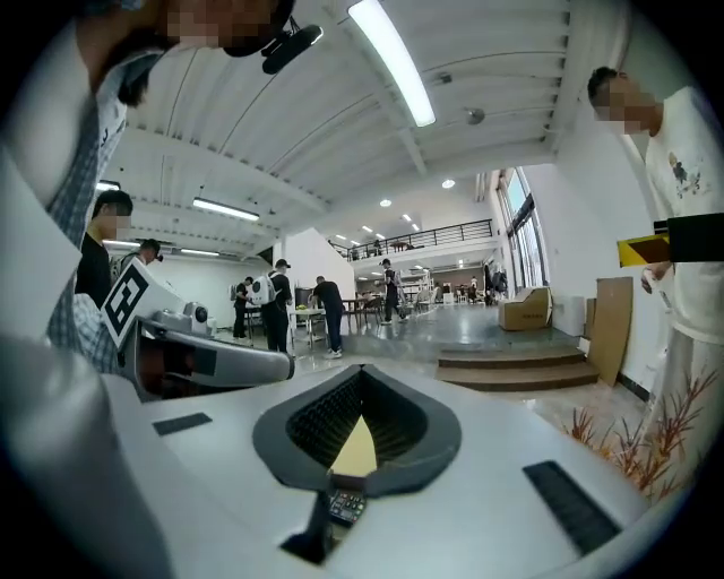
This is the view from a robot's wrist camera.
In the depth comparison of pixel column 498, row 334 and pixel column 255, row 205, the closer one is pixel column 498, row 334.
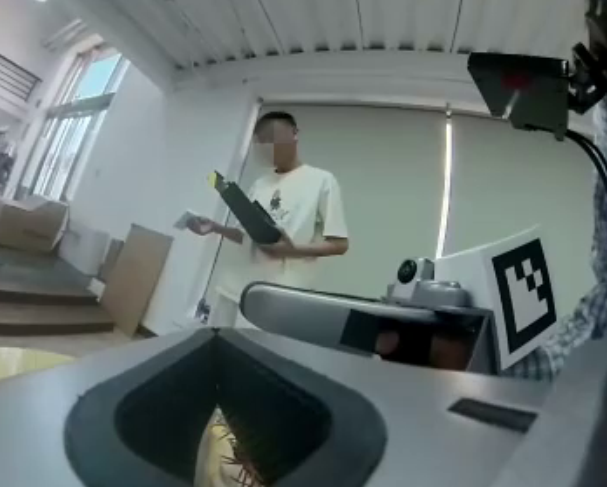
In the depth comparison of pixel column 154, row 72 and pixel column 135, row 145, the closer one is pixel column 154, row 72.
